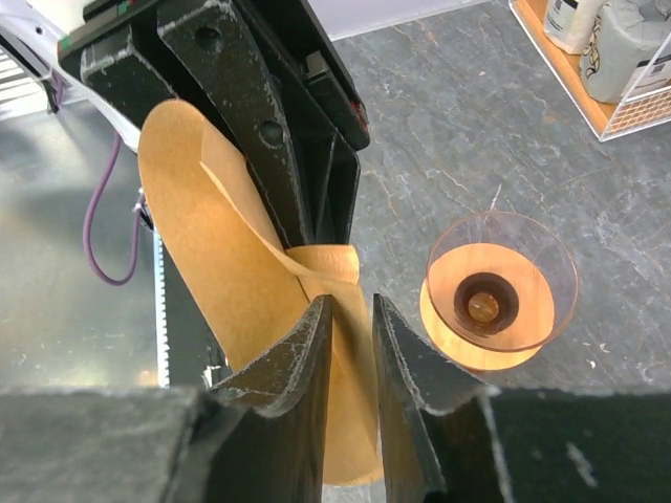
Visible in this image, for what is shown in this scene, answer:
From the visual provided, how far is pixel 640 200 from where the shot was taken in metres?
0.57

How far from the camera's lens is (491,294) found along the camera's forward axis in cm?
42.3

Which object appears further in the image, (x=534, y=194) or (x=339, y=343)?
(x=534, y=194)

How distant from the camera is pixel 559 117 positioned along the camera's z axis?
25.05 inches

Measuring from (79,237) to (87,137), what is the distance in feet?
0.61

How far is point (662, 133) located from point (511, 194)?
0.762ft

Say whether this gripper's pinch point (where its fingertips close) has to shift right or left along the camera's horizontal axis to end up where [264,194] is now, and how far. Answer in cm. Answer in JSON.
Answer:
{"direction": "left", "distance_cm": 2.9}

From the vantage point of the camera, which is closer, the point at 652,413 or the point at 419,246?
the point at 652,413

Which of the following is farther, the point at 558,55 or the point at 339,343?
the point at 558,55

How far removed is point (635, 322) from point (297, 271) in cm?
52.1

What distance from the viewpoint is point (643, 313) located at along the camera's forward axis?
20.20 inches

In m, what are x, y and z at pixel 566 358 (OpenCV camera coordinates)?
(0.268, 0.125, 0.508)

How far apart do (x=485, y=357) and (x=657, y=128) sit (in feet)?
1.54

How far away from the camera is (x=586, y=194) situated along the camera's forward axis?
0.58 metres

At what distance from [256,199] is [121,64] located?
0.05m

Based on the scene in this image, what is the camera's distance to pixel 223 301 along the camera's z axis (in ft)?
0.49

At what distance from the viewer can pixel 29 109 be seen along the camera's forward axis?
2.635ft

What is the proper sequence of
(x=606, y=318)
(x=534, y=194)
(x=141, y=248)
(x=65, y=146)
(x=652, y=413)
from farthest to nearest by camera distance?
(x=65, y=146) → (x=141, y=248) → (x=534, y=194) → (x=606, y=318) → (x=652, y=413)

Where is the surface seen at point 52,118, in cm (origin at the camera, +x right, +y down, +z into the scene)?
(-47.9, -22.5, 78.7)

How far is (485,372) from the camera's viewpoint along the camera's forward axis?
511 millimetres

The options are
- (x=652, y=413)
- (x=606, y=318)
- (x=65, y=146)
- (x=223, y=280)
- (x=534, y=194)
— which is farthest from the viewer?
(x=65, y=146)

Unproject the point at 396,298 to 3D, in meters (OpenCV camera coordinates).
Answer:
(0.078, 0.059, 0.569)

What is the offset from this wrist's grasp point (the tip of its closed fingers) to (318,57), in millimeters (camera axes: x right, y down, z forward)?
(-12, -90, 18)

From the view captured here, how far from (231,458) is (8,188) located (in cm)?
87.5

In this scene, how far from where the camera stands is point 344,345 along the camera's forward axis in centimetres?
15.0

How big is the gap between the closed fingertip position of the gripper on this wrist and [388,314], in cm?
2.8

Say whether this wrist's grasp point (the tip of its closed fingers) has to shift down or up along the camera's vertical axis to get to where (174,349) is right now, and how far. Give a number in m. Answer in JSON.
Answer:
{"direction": "down", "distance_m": 0.107}
